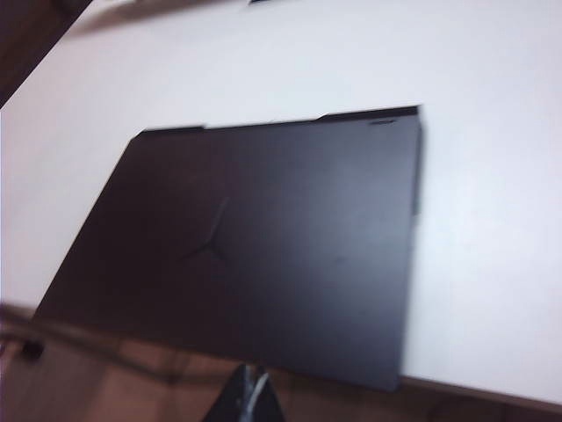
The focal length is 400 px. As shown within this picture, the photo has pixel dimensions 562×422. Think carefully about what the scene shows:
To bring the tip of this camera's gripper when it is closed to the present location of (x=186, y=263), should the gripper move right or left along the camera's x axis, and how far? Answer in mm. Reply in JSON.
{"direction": "left", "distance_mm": 86}

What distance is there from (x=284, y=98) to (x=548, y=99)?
0.921 ft

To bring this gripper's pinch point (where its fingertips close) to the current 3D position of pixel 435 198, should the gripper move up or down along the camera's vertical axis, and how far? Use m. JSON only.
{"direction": "up", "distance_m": 0.047}

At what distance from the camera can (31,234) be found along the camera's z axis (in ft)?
1.733

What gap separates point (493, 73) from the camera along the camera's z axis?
1.339 feet

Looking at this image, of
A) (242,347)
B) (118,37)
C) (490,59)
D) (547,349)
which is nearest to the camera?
(547,349)

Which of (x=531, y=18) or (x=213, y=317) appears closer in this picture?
(x=213, y=317)

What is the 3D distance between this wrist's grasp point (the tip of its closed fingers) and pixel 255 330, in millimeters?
227

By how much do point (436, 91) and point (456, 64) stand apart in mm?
43

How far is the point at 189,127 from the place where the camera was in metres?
0.505

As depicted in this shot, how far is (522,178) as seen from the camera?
332 mm

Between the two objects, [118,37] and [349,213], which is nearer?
[349,213]

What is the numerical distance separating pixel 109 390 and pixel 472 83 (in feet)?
4.021

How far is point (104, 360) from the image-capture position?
1020 mm

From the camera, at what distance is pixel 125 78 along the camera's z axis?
69.4cm

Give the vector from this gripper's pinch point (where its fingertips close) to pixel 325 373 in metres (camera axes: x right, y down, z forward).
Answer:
(0.036, 0.076, 0.181)

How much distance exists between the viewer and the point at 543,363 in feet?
0.831

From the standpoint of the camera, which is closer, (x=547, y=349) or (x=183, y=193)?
(x=547, y=349)

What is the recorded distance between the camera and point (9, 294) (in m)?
0.473

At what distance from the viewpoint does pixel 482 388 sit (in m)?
0.257

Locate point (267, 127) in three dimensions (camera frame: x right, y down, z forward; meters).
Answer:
(-0.021, -0.094, 0.452)

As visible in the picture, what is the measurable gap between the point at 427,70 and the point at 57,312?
46.3 centimetres

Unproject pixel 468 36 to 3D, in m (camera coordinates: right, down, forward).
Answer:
(0.206, -0.195, 0.453)

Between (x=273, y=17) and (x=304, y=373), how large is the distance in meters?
0.551

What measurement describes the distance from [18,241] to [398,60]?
0.535 m

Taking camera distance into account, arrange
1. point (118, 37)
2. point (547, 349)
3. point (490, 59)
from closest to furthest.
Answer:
point (547, 349), point (490, 59), point (118, 37)

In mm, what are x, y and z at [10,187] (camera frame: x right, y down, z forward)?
(-423, -34, 616)
